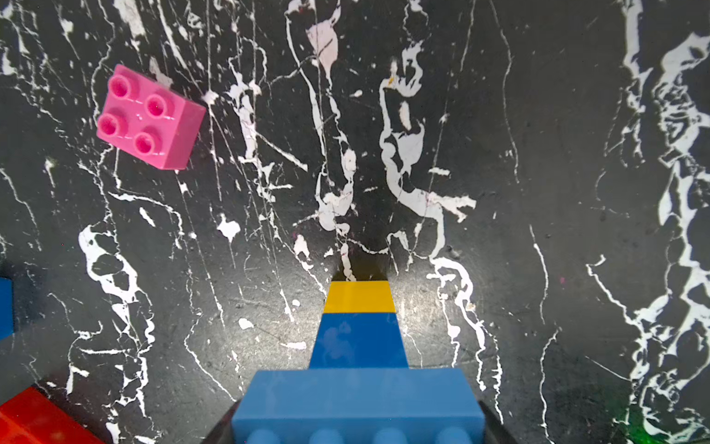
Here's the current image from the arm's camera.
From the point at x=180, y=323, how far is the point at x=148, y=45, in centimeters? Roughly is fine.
13 cm
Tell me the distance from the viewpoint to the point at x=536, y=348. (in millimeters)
170 mm
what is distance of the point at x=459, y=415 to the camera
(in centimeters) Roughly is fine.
7 cm
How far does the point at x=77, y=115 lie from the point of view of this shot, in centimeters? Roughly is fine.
16 cm
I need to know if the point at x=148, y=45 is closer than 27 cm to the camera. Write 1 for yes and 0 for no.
1
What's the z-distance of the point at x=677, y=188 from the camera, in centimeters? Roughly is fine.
16 cm
